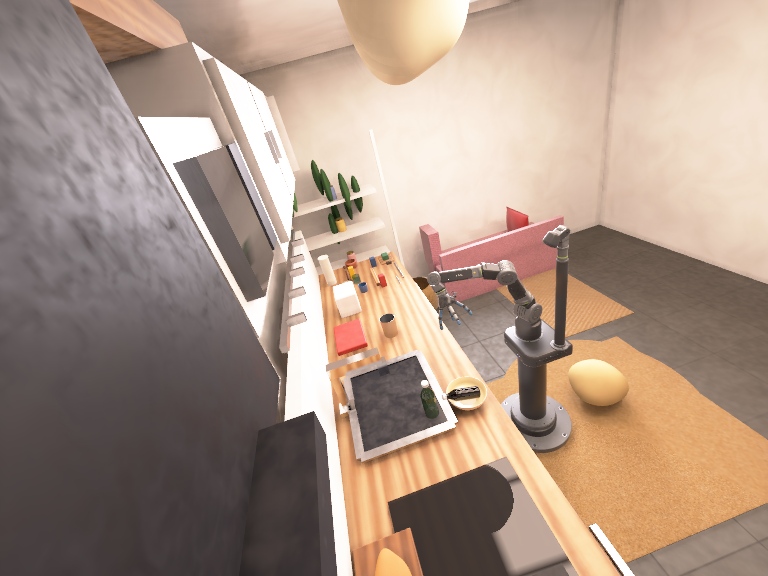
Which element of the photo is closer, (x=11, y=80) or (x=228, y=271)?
(x=11, y=80)

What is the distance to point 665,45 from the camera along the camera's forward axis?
3128 millimetres

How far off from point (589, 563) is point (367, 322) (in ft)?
5.42

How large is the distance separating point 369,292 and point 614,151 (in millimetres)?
3636

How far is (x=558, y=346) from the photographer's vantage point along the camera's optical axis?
179.4 centimetres

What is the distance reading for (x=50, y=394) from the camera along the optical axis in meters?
0.22

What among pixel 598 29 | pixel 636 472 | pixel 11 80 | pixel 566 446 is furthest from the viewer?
pixel 598 29

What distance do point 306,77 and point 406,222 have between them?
178.7 cm

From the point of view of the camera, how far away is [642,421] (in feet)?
7.18

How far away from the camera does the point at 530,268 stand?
3.86 meters

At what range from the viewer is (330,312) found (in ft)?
8.49

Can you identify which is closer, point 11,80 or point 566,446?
point 11,80

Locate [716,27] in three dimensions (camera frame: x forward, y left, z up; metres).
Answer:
(2.729, -2.759, 2.162)

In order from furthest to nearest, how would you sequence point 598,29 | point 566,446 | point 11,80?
1. point 598,29
2. point 566,446
3. point 11,80

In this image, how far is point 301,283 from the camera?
2049 mm

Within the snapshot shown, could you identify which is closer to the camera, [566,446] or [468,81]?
[566,446]

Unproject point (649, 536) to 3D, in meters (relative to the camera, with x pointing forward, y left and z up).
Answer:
(1.692, -1.366, -1.279)

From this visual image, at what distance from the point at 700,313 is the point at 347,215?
3.46 meters

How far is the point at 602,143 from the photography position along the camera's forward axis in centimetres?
407.9

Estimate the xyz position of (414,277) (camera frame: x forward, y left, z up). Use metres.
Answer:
(3.961, -0.367, 0.126)

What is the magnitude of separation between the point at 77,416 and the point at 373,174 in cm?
366.2

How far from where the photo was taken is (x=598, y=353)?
107.88 inches

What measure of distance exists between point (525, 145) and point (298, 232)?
2856mm
